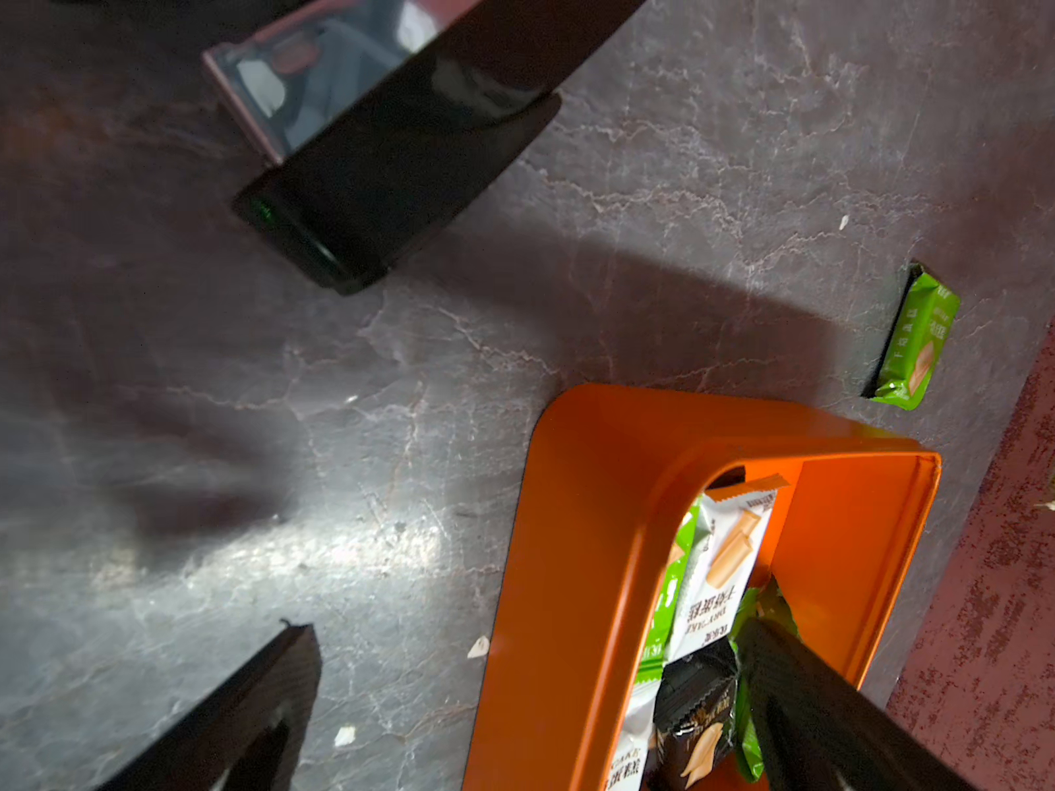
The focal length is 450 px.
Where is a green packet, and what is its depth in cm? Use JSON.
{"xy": [928, 308], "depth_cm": 25.8}
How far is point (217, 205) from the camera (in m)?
0.092
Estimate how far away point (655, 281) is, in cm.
16.1
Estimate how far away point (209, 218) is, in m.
0.092
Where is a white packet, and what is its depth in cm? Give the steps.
Position in the image: (735, 512)
Edges: (677, 659), (748, 482)
Span in pixels = √((748 - 677)² + (659 - 482)²) = 191 px
Physical span ≈ 7.2 cm
Depth = focal length × physical span / span in pixels = 450 × 7.2 / 191 = 17.0 cm
